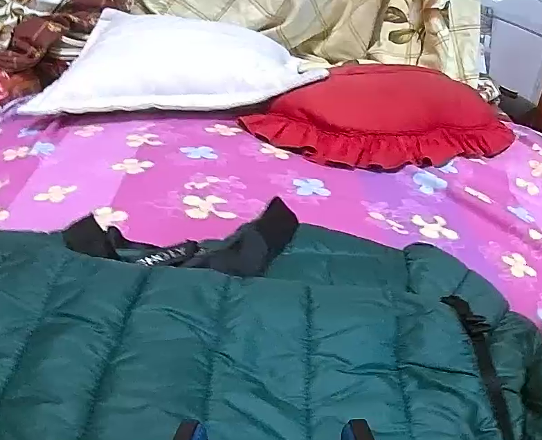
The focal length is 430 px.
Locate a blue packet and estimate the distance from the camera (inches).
I don't see a blue packet.
